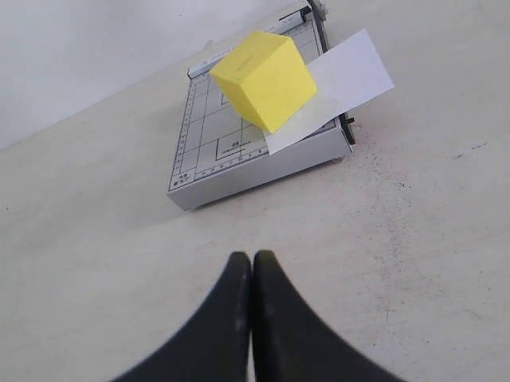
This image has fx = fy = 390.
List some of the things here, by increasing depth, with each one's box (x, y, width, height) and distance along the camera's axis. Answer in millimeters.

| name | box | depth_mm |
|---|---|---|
| yellow cube | [210, 31, 107, 102] | 332 |
| white paper sheet | [264, 29, 130, 125] | 349 |

